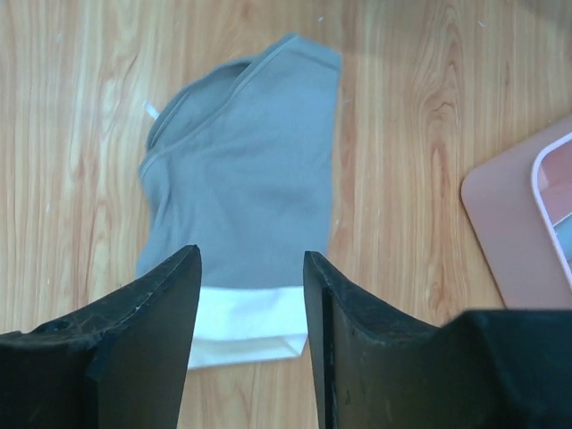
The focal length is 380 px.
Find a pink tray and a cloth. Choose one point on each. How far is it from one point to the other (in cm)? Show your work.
Pink tray: pixel (558, 173), depth ≈ 36.5 cm
Cloth: pixel (234, 172), depth ≈ 28.4 cm
Offset across the image ≈ 30.4 cm
Depth offset = 36.5 − 28.4 = 8.1 cm
Total distance = √(offset across the image² + depth offset²) = √(30.4² + 8.1²) = 31.5 cm
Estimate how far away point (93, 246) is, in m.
0.267
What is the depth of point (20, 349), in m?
0.044
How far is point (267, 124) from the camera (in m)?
0.294
